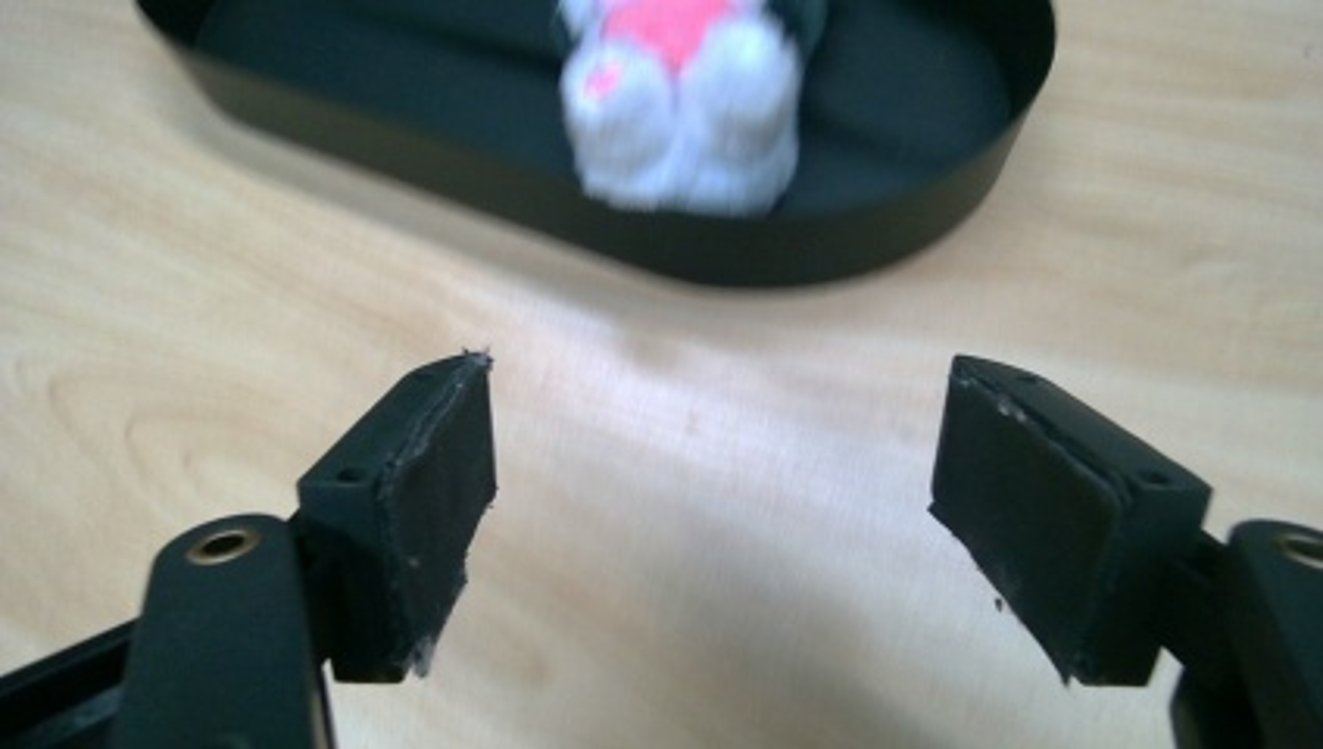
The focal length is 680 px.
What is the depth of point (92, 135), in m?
0.23
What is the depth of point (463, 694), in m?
0.13
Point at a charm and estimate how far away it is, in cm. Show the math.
Location: (678, 107)
Edges: (563, 109), (797, 109)
Apparent span = 797 − 563 = 234 px
Physical span ≈ 5.1 cm
Distance from the camera = focal length × physical span ÷ apparent span = 680 × 5.1 ÷ 234 = 14.8 cm
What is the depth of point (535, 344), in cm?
17.1
